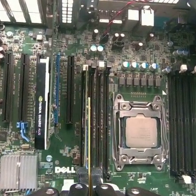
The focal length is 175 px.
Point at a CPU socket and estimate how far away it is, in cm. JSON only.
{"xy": [141, 132], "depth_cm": 23.2}
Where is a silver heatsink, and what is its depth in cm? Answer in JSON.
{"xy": [18, 171], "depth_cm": 21.5}
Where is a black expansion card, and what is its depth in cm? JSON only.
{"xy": [42, 106], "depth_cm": 16.3}
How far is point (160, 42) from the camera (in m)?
0.253
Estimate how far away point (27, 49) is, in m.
0.237
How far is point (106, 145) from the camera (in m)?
0.232
